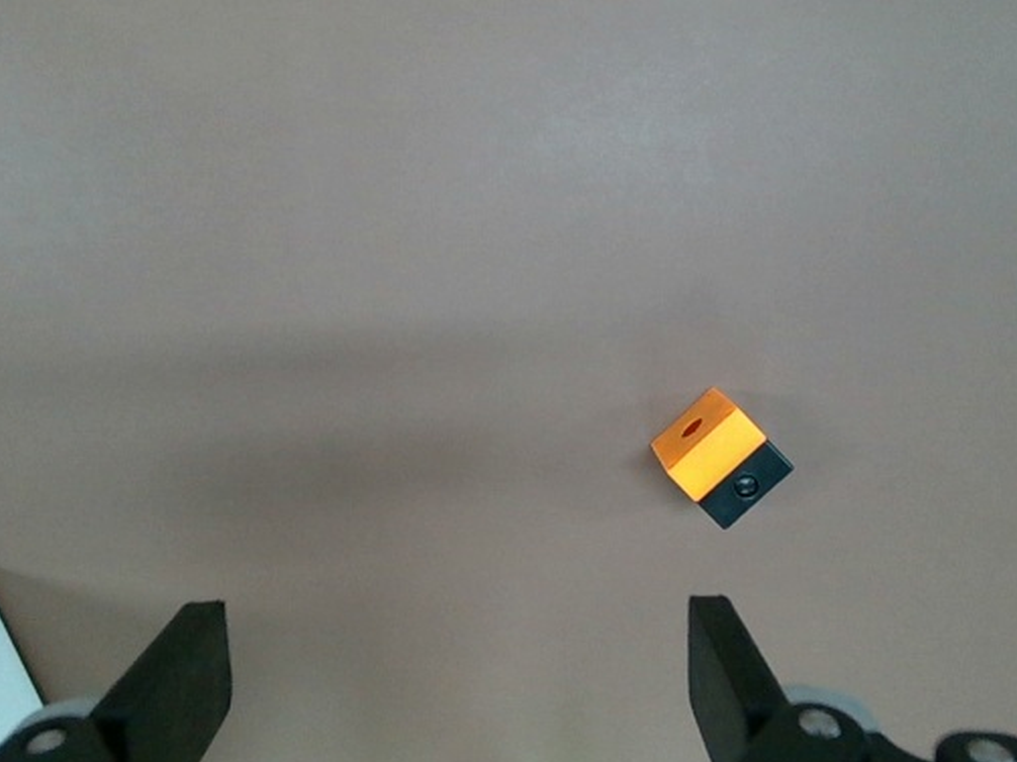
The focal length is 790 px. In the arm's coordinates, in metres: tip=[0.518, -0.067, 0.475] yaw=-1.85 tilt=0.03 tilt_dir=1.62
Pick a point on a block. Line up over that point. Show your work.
Block: at (714, 451)
Spot straight below the gripper: (510, 323)
Error right in the image ≈ 0.150 m
Error up in the image ≈ -0.086 m
Image right, in the arm's axes = (cos(yaw), sin(yaw)) = (cos(-1.85), sin(-1.85)) = (-0.276, -0.961)
Image up, in the arm's axes = (-sin(yaw), cos(yaw)) = (0.961, -0.276)
Move = error right × image right + error up × image up = 0.150 × (-0.276, -0.961) + (-0.086) × (0.961, -0.276) = (-0.124, -0.120) m
Goal = tip + move = (0.518, -0.067) + (-0.124, -0.120) = (0.394, -0.187) m
Length of the move = √((-0.124)² + (-0.120)²) = 0.173 m
Lined up before moving (within 0.02 m)? 0.173 ≥ 0.02, so no
